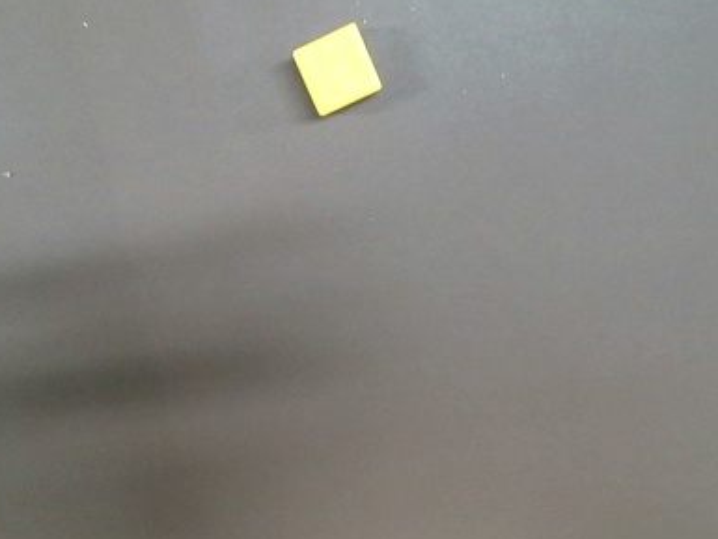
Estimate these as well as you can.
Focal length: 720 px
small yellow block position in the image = 338,69
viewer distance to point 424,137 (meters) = 0.58
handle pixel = can't see any handle
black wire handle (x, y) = not in this picture
